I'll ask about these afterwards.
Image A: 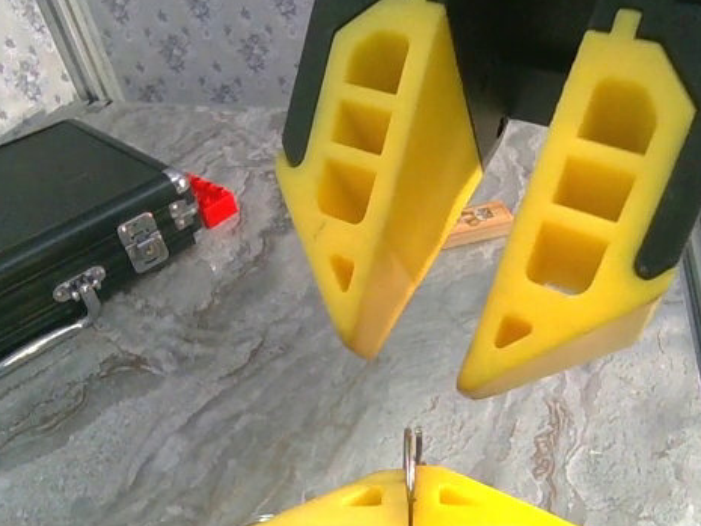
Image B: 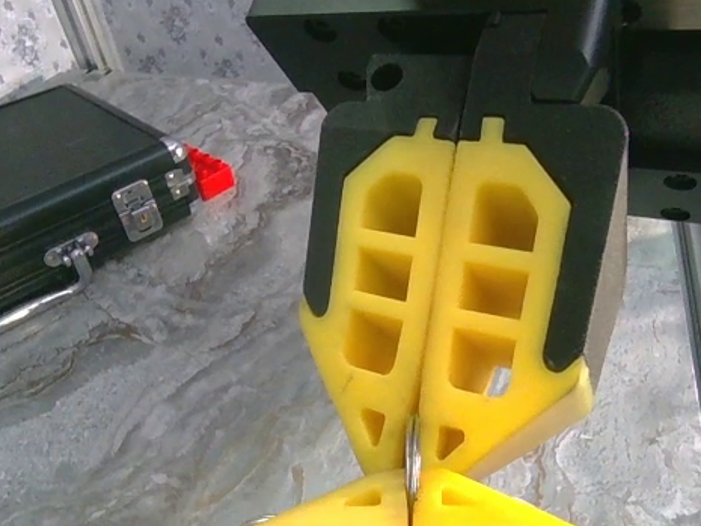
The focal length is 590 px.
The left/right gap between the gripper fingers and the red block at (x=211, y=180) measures 160 millimeters to the left.
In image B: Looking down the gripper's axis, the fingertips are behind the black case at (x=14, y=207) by 283 millimeters.
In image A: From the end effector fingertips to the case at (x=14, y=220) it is 413 millimeters.
